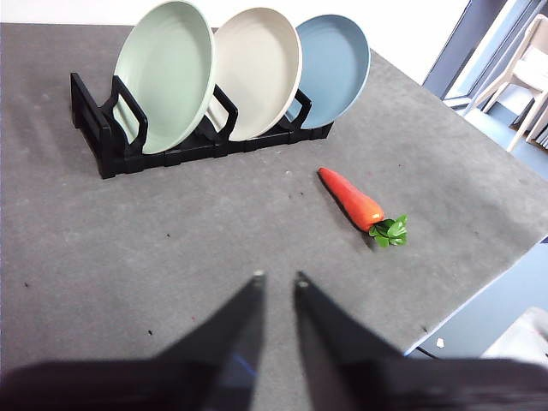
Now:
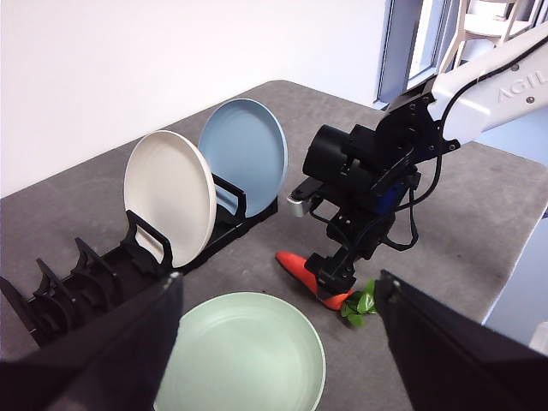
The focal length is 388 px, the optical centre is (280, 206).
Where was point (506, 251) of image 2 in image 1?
[517, 244]
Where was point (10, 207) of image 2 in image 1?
[76, 34]
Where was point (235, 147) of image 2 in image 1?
[314, 62]
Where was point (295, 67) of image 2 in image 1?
[366, 30]
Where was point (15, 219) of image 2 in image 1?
[80, 46]
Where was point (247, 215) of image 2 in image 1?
[303, 126]
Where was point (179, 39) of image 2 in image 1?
out of view
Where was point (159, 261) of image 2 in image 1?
[218, 129]
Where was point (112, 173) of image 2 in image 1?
hidden
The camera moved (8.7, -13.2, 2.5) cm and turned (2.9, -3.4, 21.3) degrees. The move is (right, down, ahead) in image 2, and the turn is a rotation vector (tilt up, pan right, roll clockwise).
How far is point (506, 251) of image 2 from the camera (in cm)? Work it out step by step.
Match in image 1: (517, 244)
Lens distortion: small
Without the rotation = (517, 244) rotated by (-2.9, 3.4, -21.3) degrees = (551, 168)
Disparity in y = 168 - 251 = -83 px
Pixels from centre = 168 - 206 = -38 px
Depth = (focal length * move down - pixels from centre * move ahead) / disparity = (388 * (-13.2) - (-38) * 2.5) / (-83) = (-5121.6 - (-95)) / (-83) = -5026.6 / (-83) = 60.6 cm
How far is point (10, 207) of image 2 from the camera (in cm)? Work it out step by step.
Match in image 1: (76, 34)
Lens distortion: small
Without the rotation = (76, 34) rotated by (-2.9, 3.4, -21.3) degrees = (65, 139)
Disparity in y = 139 - 207 = -68 px
Pixels from centre = 139 - 206 = -67 px
Depth = (focal length * move down - pixels from centre * move ahead) / disparity = (388 * (-13.2) - (-67) * 2.5) / (-68) = (-5121.6 - (-167.5)) / (-68) = -4954.1 / (-68) = 72.9 cm
